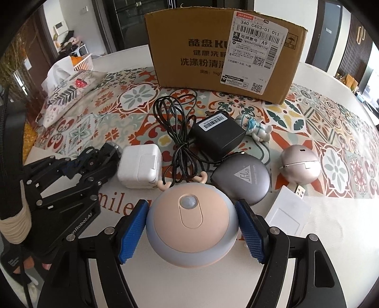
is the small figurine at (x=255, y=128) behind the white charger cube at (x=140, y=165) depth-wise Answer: Yes.
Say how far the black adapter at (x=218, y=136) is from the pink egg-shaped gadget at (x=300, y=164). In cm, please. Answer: 9.9 cm.
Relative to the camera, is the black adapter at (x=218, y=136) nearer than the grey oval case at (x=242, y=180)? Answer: No.
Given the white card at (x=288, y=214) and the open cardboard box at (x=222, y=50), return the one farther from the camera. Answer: The open cardboard box.
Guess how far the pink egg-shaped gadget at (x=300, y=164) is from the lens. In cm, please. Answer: 13.0 cm.
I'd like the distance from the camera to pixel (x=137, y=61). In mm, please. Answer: 363 mm.
